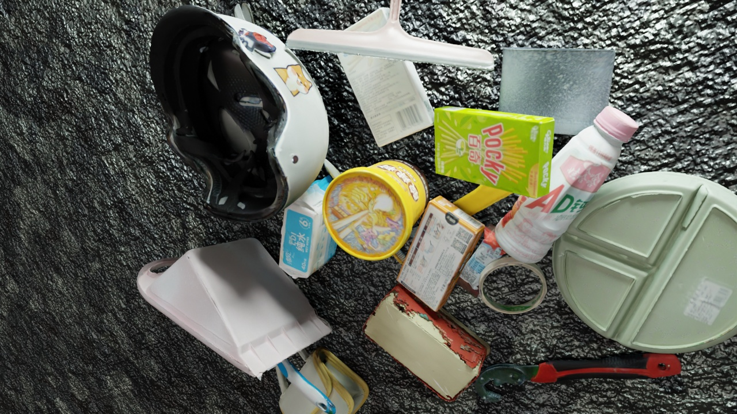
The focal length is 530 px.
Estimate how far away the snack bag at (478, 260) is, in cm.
70.5
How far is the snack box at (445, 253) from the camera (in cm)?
71.4
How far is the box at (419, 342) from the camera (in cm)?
75.9
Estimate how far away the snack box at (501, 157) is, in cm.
61.8
